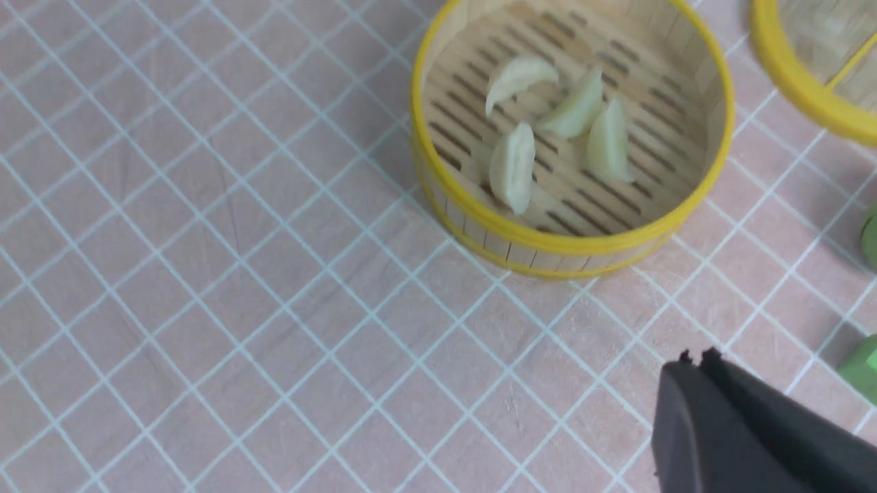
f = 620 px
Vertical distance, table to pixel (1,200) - 0.0 centimetres
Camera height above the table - 43.5 centimetres
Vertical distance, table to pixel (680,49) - 4.2 centimetres
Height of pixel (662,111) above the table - 2.8 centimetres
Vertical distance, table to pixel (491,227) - 6.1 centimetres
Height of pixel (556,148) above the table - 3.3 centimetres
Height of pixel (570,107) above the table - 4.8 centimetres
